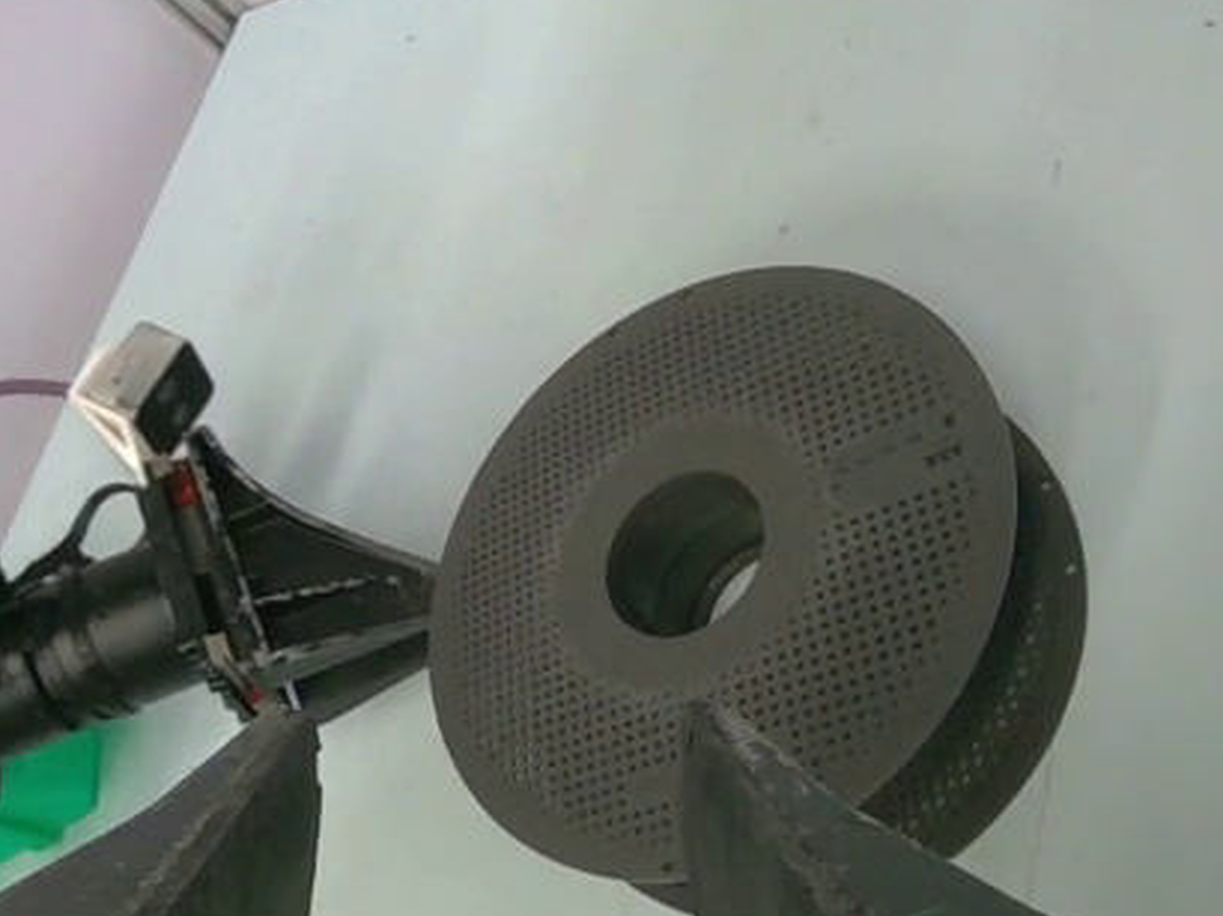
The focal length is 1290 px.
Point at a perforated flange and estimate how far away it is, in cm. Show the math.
Pixel: (768, 428)
Opposite edges: (433, 688), (1011, 445)
Apparent size = √((1011 - 433)² + (688 - 445)²) = 627 px
True size ≈ 19.5 cm
Depth = focal length × true size / apparent size = 1290 × 19.5 / 627 = 40.1 cm
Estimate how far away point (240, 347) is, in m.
0.735
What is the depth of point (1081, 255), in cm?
41.9
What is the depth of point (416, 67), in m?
0.736
